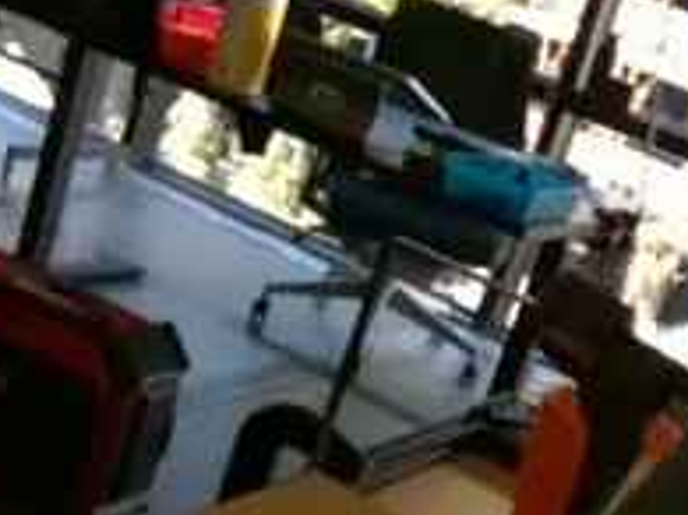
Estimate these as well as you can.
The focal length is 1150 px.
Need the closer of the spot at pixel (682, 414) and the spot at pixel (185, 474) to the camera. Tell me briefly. The spot at pixel (682, 414), by the look of it.
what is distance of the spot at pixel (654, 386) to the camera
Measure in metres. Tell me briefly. Its depth is about 0.39 m.
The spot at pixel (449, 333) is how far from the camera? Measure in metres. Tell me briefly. About 3.60 m.
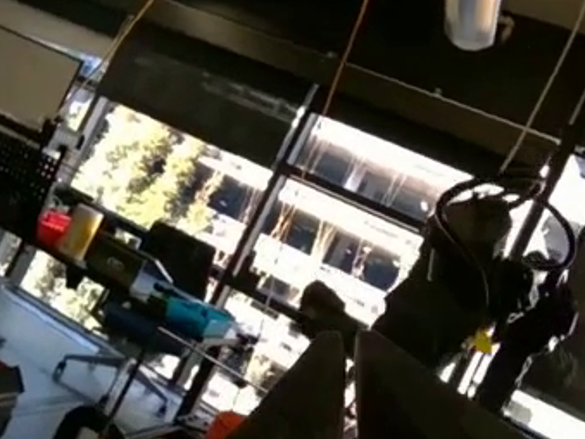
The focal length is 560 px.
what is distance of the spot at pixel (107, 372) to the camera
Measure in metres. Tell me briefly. Its depth is about 3.36 m.
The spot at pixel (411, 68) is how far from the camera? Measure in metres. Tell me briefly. About 3.53 m.
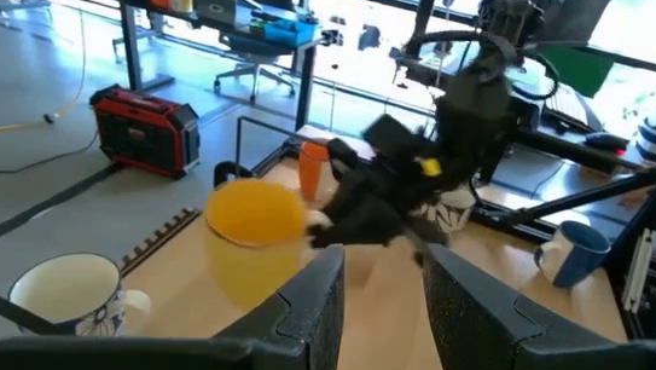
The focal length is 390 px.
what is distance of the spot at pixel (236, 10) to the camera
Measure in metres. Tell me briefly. Its depth is about 2.06 m.
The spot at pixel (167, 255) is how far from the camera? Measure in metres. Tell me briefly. About 0.54 m.
